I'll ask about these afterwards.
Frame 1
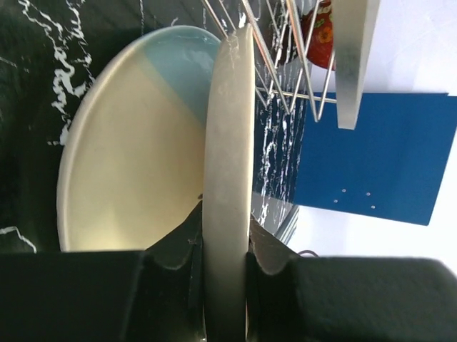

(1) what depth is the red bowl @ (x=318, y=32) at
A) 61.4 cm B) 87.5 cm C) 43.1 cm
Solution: C
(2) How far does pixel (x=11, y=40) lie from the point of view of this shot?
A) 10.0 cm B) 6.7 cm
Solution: A
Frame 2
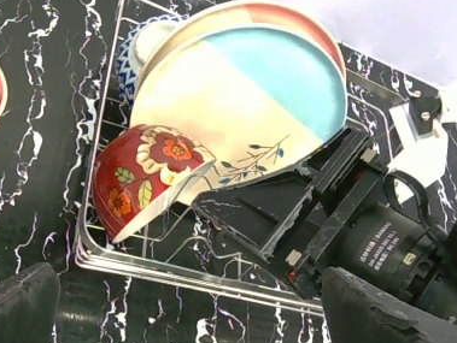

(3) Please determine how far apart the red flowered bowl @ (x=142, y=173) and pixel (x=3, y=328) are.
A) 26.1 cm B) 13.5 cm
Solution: A
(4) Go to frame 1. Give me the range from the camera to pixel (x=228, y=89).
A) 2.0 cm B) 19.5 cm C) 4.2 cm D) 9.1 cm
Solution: D
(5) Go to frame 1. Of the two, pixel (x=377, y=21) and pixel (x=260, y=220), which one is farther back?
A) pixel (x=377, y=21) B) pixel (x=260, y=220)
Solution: A
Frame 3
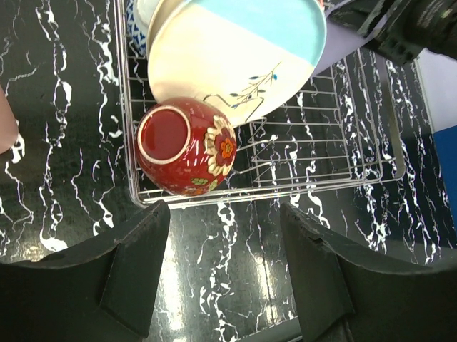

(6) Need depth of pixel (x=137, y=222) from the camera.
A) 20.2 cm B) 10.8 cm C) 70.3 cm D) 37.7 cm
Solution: B
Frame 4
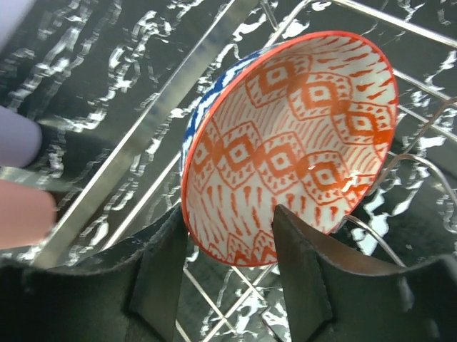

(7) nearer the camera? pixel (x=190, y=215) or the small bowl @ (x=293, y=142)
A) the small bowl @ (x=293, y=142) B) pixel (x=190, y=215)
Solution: B
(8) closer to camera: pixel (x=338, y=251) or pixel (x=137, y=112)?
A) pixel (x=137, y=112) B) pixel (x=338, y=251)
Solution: B
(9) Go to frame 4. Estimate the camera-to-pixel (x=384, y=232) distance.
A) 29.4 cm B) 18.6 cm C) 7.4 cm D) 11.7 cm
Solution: B
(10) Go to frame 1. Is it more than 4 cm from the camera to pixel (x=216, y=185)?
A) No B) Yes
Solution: B
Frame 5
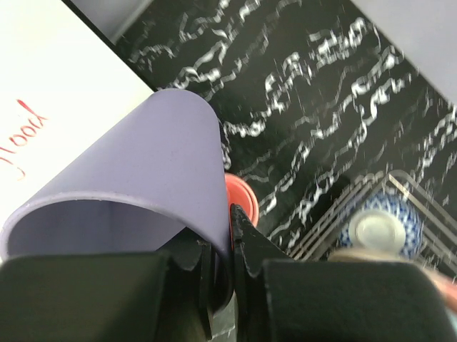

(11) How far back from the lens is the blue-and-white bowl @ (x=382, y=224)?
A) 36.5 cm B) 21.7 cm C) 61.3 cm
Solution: A
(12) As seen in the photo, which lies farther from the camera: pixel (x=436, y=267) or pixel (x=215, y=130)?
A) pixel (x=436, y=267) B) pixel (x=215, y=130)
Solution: B
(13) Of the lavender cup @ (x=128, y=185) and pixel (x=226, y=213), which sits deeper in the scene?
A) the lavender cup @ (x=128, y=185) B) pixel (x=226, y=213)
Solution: B
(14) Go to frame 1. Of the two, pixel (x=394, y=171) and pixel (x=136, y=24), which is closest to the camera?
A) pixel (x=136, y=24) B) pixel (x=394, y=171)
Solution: A
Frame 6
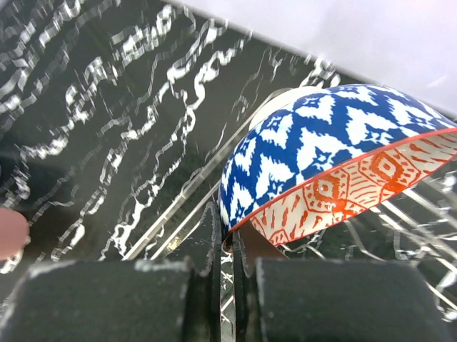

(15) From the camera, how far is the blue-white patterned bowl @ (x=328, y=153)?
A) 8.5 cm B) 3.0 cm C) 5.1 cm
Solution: A
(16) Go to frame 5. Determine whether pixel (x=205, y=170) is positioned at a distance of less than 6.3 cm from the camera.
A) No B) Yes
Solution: A
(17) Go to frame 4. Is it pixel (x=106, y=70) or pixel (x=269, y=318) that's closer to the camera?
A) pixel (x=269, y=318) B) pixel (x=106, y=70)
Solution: A
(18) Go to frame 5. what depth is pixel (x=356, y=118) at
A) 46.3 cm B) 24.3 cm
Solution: A
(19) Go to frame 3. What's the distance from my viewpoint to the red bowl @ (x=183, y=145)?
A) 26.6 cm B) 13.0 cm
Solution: A
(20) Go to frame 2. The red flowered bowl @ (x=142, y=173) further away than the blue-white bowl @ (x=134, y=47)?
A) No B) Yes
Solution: A
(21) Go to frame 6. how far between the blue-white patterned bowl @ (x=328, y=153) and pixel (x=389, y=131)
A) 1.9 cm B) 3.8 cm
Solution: A
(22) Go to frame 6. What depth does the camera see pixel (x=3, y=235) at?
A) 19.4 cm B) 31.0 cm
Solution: B
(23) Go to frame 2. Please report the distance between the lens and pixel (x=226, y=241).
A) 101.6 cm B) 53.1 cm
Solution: B
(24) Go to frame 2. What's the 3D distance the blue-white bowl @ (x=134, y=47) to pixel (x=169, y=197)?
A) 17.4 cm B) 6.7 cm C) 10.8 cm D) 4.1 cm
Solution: A
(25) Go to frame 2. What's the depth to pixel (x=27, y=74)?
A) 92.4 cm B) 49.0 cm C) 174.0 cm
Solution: B
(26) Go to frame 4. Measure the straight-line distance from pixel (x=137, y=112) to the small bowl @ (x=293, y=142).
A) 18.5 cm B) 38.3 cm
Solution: A
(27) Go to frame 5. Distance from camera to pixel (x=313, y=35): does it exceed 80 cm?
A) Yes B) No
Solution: B
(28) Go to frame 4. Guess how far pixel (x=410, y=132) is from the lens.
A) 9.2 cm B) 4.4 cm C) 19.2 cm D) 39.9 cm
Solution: C
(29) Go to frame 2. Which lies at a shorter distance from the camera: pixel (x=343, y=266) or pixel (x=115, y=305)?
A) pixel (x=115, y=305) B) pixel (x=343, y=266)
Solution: B
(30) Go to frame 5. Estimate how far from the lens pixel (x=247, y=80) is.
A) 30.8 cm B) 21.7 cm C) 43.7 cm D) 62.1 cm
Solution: C
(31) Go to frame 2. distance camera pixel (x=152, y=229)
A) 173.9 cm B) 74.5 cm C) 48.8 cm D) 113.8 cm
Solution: C
